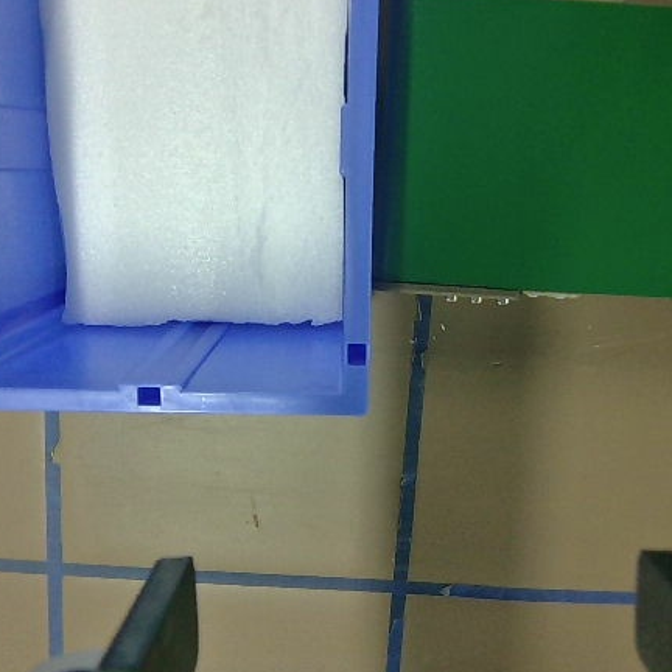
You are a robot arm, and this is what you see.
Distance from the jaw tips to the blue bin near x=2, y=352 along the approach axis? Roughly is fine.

8 in

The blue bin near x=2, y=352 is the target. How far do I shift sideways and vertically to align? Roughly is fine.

8 in left, then 1 in up

